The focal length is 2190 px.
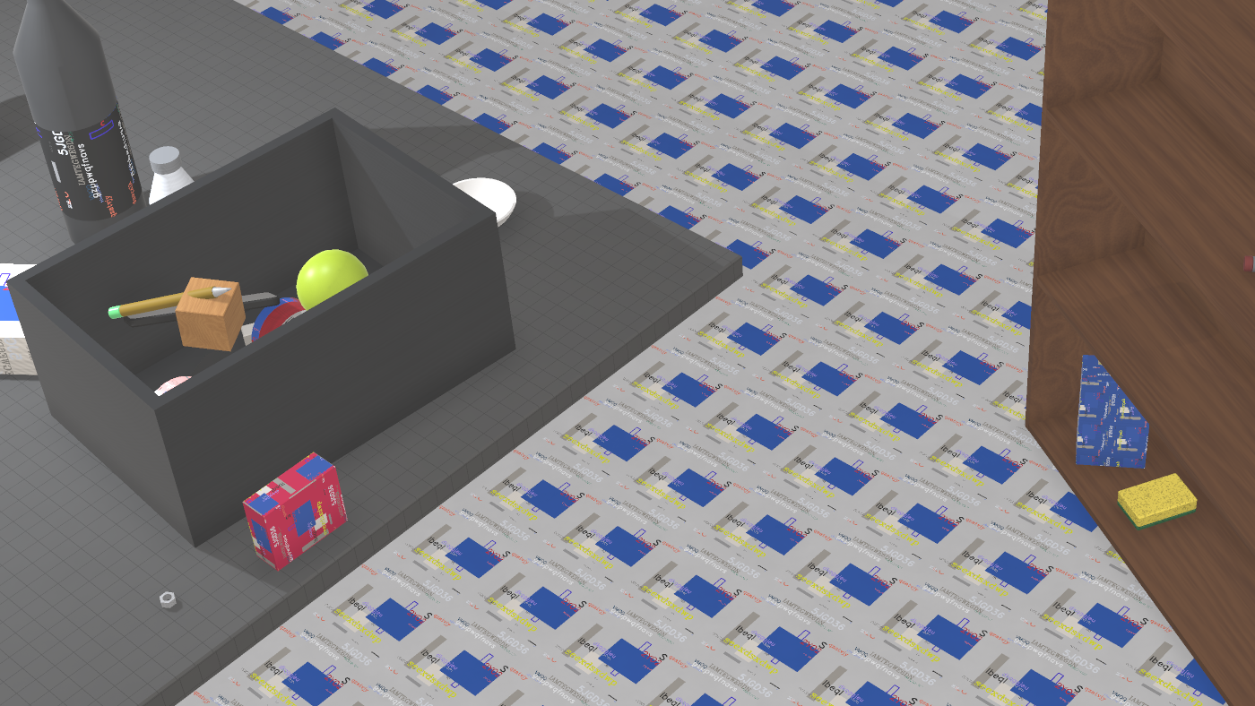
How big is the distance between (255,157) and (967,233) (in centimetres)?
169.3

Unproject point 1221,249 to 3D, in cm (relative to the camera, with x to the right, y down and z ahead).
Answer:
(70.5, -12.3, 260.0)

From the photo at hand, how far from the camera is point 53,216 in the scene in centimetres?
240.4

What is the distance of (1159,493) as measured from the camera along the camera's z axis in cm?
304.7

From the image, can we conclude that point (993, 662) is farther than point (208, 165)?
Yes

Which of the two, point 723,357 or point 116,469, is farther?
point 723,357

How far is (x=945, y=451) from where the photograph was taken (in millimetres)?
3198

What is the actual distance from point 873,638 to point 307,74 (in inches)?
41.88

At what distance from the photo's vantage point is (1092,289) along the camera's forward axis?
2.996 metres

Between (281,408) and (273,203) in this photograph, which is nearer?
(281,408)

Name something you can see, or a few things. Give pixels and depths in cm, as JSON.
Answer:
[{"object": "marker", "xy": [163, 302], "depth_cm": 203.8}, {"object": "block", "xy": [211, 316], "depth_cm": 200.9}]

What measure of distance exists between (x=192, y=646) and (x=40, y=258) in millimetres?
622

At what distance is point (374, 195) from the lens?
221.7 cm

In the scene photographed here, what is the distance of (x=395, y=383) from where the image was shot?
2.076m

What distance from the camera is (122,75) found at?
8.563 ft

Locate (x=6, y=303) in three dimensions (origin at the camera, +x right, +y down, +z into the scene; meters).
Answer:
(-0.626, -0.050, 2.209)

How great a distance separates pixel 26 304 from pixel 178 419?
0.745 feet

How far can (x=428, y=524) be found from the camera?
10.391 ft
